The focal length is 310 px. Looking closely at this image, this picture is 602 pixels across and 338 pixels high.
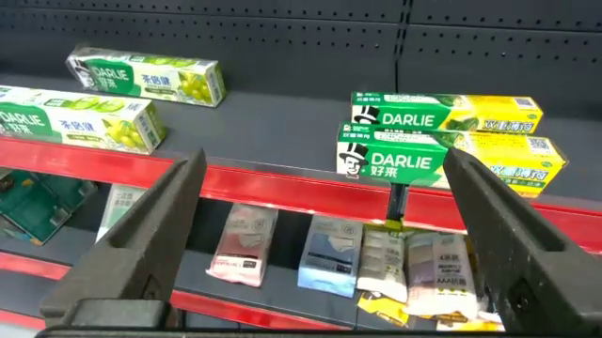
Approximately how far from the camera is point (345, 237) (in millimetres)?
685

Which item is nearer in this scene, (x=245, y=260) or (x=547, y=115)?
(x=547, y=115)

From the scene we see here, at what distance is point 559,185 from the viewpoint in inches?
11.14

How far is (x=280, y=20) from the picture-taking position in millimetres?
519

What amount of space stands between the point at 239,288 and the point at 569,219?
1.899 feet

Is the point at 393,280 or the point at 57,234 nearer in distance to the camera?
the point at 393,280

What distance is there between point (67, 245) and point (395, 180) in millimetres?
825

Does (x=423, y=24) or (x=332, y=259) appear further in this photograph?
(x=332, y=259)

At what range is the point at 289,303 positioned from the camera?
0.636 metres

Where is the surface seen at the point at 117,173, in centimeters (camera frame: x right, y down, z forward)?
(-21.4, 0.7, 37.3)

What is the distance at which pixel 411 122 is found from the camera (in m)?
0.324

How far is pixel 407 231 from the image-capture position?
703 mm

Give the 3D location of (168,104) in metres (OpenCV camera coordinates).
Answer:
(-0.179, -0.088, 0.438)

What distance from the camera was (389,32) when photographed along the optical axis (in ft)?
1.614

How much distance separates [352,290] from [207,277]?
0.316m

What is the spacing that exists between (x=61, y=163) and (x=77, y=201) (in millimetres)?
540

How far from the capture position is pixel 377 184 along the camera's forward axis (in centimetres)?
29.8

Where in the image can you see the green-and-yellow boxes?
[442,141]
